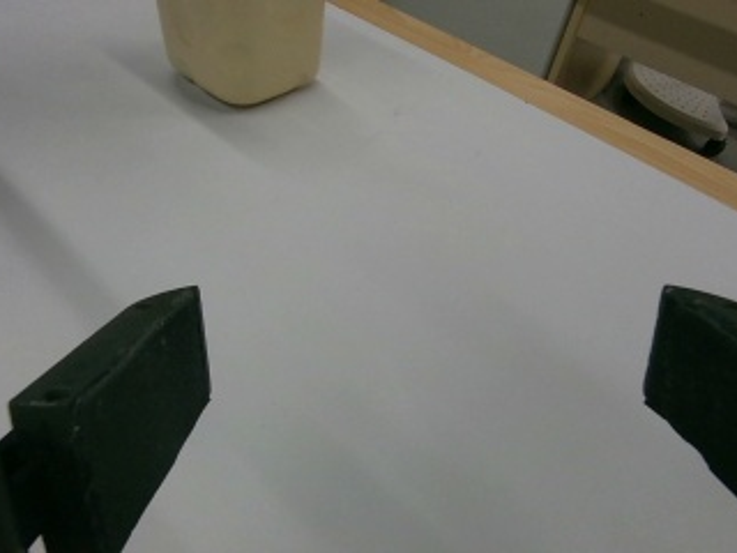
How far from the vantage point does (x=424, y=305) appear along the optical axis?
230mm

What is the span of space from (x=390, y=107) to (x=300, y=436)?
0.244 metres

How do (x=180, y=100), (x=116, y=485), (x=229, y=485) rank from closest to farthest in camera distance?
(x=116, y=485)
(x=229, y=485)
(x=180, y=100)

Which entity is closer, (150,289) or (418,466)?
(418,466)

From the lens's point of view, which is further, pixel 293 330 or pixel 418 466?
pixel 293 330

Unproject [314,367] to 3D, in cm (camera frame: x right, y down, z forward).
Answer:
(-2.1, 3.6, 20.1)

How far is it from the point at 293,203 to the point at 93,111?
142mm

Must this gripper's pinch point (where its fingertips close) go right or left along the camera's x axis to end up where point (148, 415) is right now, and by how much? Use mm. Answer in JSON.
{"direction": "left", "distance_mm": 45}

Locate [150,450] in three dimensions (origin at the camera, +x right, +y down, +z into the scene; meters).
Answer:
(-0.033, 0.026, 0.076)

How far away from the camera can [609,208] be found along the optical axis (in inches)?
11.64

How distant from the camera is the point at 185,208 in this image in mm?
254

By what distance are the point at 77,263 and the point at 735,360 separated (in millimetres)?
237

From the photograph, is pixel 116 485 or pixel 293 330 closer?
pixel 116 485

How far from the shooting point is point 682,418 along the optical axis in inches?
3.45

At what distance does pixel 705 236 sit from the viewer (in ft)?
0.946

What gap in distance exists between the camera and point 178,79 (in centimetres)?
33.7

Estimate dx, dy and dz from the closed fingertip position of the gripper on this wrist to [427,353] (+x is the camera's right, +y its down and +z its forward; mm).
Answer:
(13, 26, 99)

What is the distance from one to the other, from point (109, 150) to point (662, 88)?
1873 millimetres

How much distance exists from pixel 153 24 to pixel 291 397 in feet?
1.112

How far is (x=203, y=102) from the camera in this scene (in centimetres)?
32.2

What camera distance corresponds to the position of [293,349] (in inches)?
8.10

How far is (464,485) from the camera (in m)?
0.175

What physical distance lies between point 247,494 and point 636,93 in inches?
76.78

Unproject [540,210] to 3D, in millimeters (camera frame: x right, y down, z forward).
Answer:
(100, -38, 287)

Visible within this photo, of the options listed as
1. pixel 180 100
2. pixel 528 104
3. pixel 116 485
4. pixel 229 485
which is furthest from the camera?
pixel 528 104

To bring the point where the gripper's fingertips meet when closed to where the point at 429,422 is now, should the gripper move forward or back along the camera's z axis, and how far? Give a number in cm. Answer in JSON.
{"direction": "forward", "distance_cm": 7.8}

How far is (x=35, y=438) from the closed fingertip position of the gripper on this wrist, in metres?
0.074
